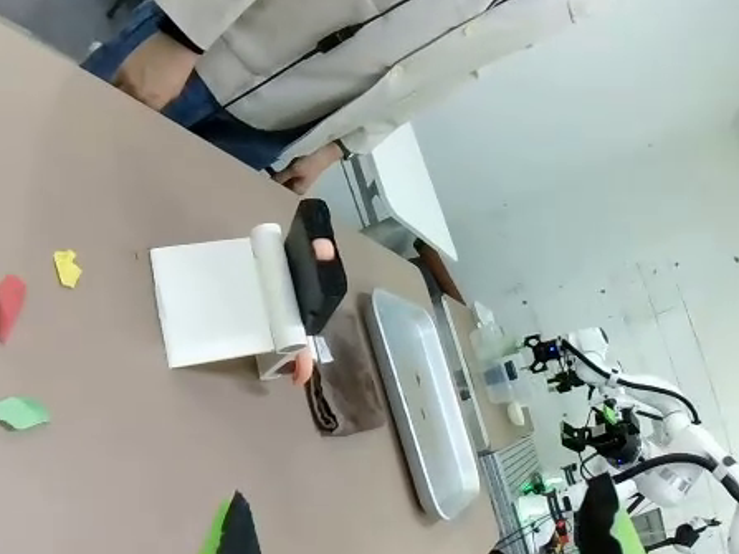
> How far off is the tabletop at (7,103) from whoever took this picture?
37 centimeters
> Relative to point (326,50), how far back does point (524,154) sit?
294 centimeters
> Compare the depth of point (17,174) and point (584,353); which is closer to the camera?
Point (17,174)
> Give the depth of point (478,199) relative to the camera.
412 centimeters
